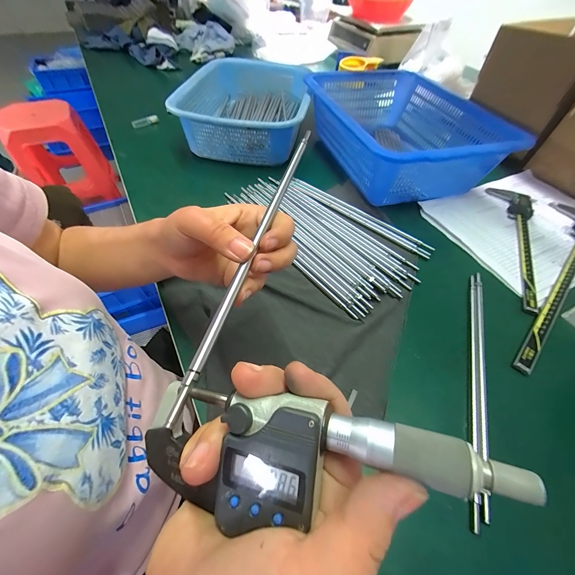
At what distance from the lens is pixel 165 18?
0.913m

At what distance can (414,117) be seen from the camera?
1.904 ft

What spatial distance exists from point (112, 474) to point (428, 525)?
0.771 ft

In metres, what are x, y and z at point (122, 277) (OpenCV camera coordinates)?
(-0.170, -0.010, 0.272)

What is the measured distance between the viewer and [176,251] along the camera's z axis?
0.694 feet

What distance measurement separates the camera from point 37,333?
164mm

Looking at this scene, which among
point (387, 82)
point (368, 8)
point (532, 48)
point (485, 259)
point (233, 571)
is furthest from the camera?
point (368, 8)

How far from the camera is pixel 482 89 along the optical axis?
548mm

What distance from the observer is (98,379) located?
18.9 centimetres

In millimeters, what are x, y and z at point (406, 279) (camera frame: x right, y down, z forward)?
(161, -11, 357)

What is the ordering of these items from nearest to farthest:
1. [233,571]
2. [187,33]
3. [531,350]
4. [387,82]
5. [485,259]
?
1. [233,571]
2. [531,350]
3. [485,259]
4. [387,82]
5. [187,33]

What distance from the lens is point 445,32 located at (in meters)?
0.657

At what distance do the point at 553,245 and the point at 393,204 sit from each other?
0.244 meters

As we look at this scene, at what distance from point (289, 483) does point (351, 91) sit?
2.228 ft

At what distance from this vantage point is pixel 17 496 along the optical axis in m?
0.124

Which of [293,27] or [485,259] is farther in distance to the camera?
[293,27]

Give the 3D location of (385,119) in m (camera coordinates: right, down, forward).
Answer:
(0.235, -0.402, 0.630)

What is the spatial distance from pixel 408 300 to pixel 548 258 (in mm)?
240

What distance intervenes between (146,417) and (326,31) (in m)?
1.246

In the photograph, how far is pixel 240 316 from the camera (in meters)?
0.314

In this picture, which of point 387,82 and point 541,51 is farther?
point 387,82

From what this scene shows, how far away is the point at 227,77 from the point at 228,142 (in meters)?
0.280

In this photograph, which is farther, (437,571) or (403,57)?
(403,57)
